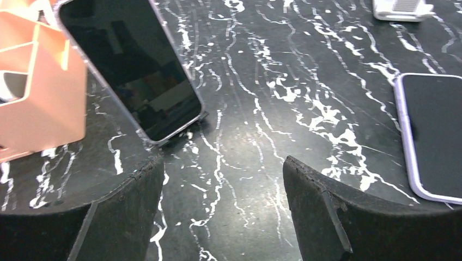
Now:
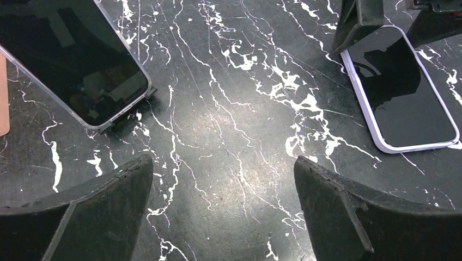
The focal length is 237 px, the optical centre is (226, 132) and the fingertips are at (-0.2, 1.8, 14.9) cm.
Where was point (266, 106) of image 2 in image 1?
[305, 137]
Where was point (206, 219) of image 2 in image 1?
[243, 235]
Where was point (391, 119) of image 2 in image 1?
[435, 167]
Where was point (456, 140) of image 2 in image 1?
out of view
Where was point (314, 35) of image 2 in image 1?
[356, 72]
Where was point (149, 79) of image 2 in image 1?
[202, 103]
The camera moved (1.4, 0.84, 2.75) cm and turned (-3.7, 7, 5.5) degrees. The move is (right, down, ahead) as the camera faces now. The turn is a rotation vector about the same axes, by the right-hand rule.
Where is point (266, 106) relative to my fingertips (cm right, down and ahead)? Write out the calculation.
In image 1: (305, 137)
Lens distortion: small
Corrected for the turn = (305, 137) rotated by (3.7, -7, -5.5) degrees = (273, 116)
Shift in y = 116 - 106 = 10 px
Pixels from centre = 116 - 132 = -16 px
Depth = (focal length * move down - pixels from centre * move ahead) / shift = (237 * 0.84 - (-16) * 2.75) / 10 = (199.08 - (-44)) / 10 = 243.08 / 10 = 24.3 cm
Right of the camera = (x - centre x) * depth / focal length = (266 - 226) * 24.3 / 237 = 4.1 cm
Down from the camera = (y - centre y) * depth / focal length = (106 - 132) * 24.3 / 237 = -2.7 cm
From the fingertips = (right, down, depth) - fingertips = (4.1, -2.7, 24.3) - (-0.2, 1.8, 14.9) = (4.3, -4.5, 9.4) cm
Between the fingers? no
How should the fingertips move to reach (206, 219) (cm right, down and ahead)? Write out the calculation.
In image 1: (243, 235)
Lens distortion: small
Corrected for the turn = (243, 235) rotated by (3.7, -7, -5.5) degrees = (223, 216)
Shift in x = 223 - 206 = 17 px
Pixels from centre = 223 - 226 = -3 px
Depth = (focal length * move right - pixels from centre * move ahead) / shift = (237 * 1.4 - (-3) * 2.75) / 17 = (331.8 - (-8.25)) / 17 = 340.05 / 17 = 20.0 cm
Right of the camera = (x - centre x) * depth / focal length = (206 - 226) * 20.0 / 237 = -1.7 cm
Down from the camera = (y - centre y) * depth / focal length = (219 - 132) * 20.0 / 237 = 7.3 cm
From the fingertips = (right, down, depth) - fingertips = (-1.7, 7.3, 20.0) - (-0.2, 1.8, 14.9) = (-1.5, 5.5, 5.1) cm
Between the fingers? no
